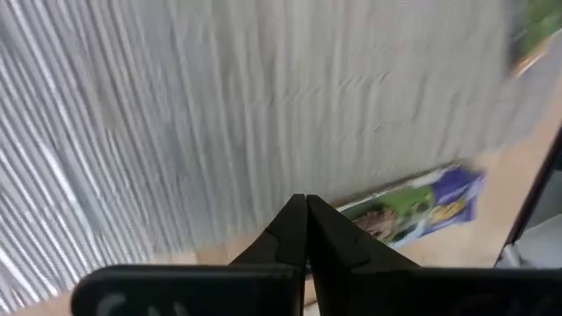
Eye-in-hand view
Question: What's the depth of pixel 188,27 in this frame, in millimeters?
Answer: Around 74 millimeters.

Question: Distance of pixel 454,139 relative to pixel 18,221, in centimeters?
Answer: Approximately 17.5 centimeters.

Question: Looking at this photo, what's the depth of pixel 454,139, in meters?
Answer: The camera is 0.144 meters from pixel 454,139.

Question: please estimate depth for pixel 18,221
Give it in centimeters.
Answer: 7.7 centimeters.

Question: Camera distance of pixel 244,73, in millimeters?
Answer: Estimated at 85 millimeters.

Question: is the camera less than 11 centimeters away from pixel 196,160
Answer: Yep

